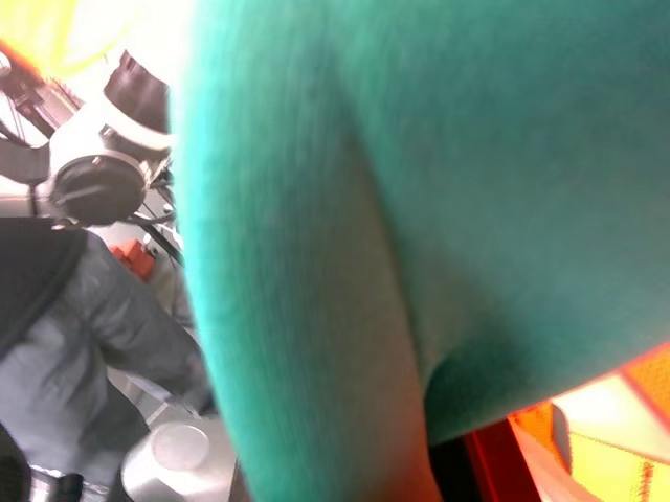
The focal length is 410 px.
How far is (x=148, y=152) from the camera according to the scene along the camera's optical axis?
28.8cm

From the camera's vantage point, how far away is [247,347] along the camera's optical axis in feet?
0.178

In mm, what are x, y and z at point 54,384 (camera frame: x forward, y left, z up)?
(719, 483, -236)

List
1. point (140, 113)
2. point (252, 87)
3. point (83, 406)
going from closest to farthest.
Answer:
point (252, 87)
point (140, 113)
point (83, 406)

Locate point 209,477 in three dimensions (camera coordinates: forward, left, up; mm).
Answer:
(399, 117, -222)

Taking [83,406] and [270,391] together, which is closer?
[270,391]

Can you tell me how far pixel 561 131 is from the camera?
2.11 inches

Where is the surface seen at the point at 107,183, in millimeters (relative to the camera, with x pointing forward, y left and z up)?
(291, 158, 48)

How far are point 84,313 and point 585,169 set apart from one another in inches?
34.49

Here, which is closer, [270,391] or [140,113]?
[270,391]

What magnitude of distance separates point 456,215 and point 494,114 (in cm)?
1.4

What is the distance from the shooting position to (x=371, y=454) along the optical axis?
0.055 m

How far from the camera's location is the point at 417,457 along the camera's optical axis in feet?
0.199

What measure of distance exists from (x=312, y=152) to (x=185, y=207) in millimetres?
18

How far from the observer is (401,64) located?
0.051m

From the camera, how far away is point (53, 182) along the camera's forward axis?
0.940ft

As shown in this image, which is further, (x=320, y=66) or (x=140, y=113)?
(x=140, y=113)

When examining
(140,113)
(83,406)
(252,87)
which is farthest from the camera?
(83,406)

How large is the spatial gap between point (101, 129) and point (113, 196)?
4.9 cm

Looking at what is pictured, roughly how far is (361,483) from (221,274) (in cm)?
3.4

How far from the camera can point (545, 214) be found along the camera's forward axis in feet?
0.181

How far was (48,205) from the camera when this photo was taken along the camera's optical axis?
29.3cm

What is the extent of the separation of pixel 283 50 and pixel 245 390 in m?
0.043
